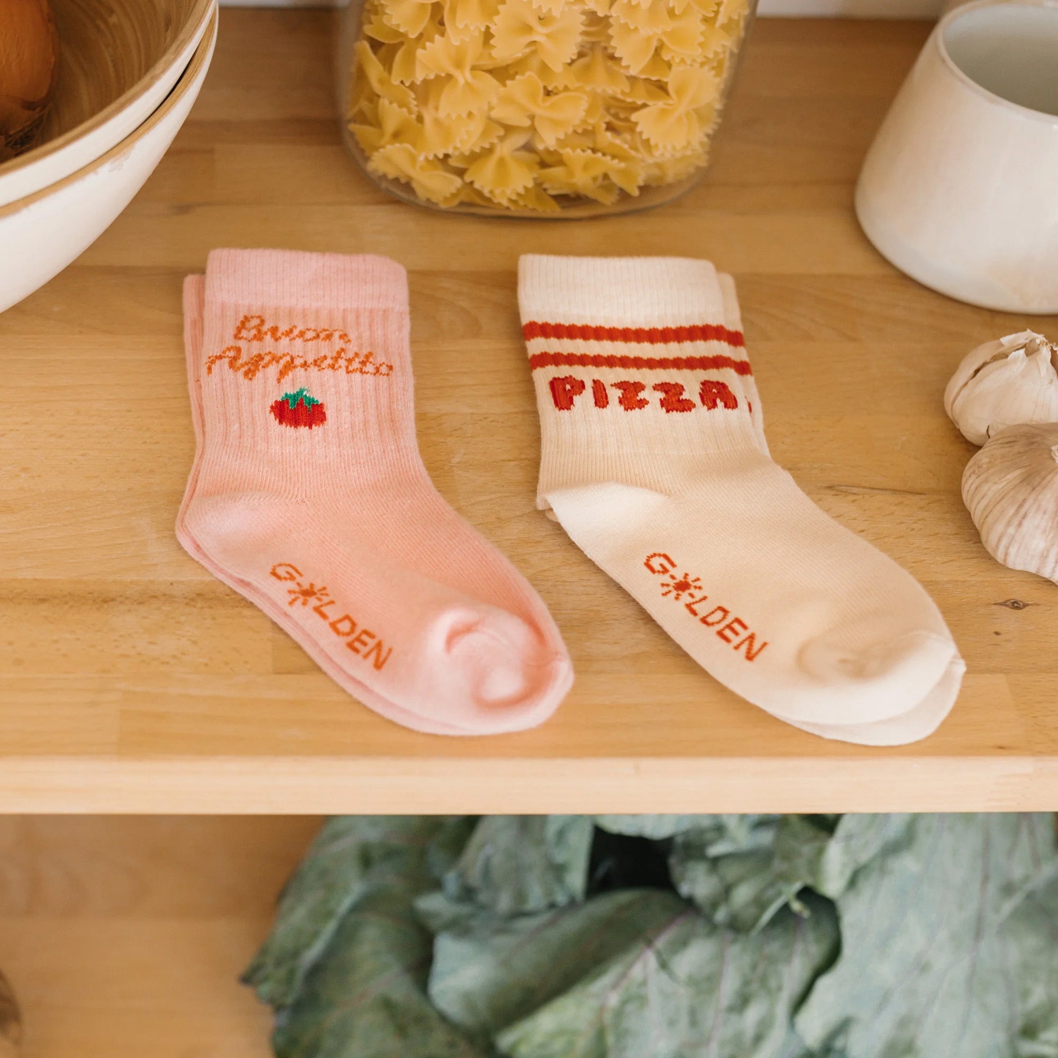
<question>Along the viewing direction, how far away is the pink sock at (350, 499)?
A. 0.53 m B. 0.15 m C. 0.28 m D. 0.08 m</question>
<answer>A.</answer>
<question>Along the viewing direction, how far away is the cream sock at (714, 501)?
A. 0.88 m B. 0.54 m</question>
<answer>B.</answer>
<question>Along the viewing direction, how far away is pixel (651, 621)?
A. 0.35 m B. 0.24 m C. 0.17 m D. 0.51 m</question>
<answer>D.</answer>
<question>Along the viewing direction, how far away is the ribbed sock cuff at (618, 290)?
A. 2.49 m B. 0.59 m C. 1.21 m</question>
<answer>B.</answer>
